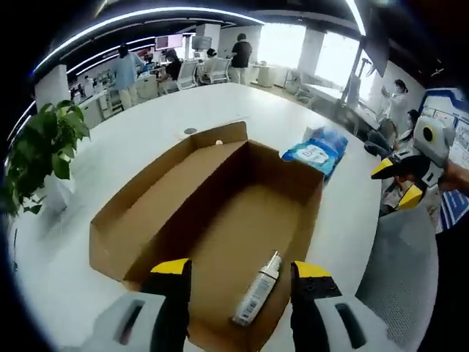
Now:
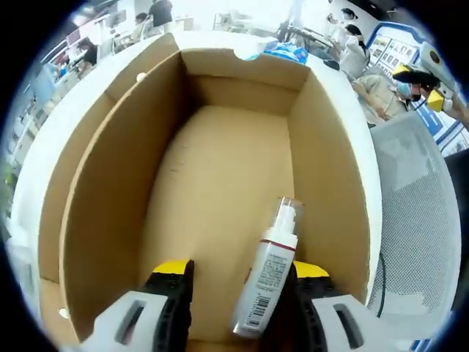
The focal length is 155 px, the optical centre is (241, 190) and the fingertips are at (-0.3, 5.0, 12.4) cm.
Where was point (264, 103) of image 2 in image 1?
[291, 190]
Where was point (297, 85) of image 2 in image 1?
[314, 184]
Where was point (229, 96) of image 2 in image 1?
[270, 179]
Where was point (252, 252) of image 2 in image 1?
[253, 277]
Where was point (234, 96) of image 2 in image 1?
[274, 180]
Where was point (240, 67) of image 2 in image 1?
[280, 164]
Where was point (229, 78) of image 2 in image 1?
[273, 167]
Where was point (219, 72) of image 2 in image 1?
[268, 163]
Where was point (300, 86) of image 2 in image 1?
[315, 185]
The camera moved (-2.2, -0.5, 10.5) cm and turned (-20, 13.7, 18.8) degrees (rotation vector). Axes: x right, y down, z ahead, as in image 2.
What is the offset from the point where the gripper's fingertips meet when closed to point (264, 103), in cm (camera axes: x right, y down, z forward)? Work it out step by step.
Same point in image 1: (291, 190)
Lens distortion: too large to triangulate
Depth by eye ~ 18.3 cm
Right of the camera ~ 3.2 cm
Down from the camera ~ -11.8 cm
From the fingertips = (right, down, depth) - fingertips = (3.2, -11.8, 18.3) - (-0.3, 5.0, 12.4) = (3.5, -16.8, 5.9) cm
If I closed now, would that point be between the fingertips? no
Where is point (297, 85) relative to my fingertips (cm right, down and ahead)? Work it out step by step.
Same point in image 1: (314, 184)
Lens distortion: too large to triangulate
Depth by eye ~ 14.7 cm
Right of the camera ~ 6.9 cm
Down from the camera ~ -12.8 cm
From the fingertips = (right, down, depth) - fingertips = (6.9, -12.8, 14.7) - (-0.3, 5.0, 12.4) = (7.2, -17.8, 2.3) cm
If I closed now, would that point be between the fingertips? no
